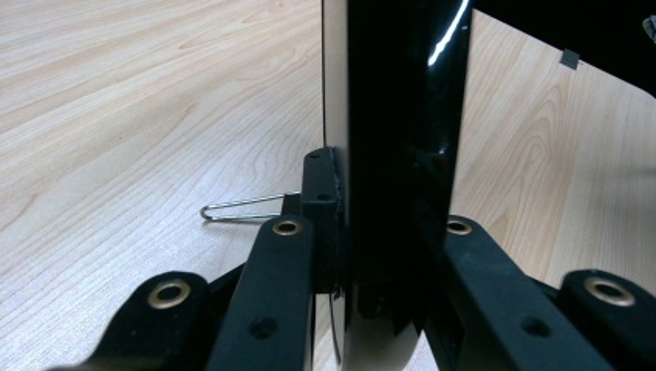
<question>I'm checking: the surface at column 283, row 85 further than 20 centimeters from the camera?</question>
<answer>Yes</answer>
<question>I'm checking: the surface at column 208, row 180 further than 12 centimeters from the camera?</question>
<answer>Yes</answer>
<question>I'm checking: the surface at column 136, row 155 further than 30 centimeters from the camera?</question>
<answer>No</answer>
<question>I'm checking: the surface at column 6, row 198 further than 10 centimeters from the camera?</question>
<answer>Yes</answer>
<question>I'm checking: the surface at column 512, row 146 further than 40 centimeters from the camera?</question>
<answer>No</answer>
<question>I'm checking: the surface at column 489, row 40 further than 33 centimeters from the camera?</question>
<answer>Yes</answer>
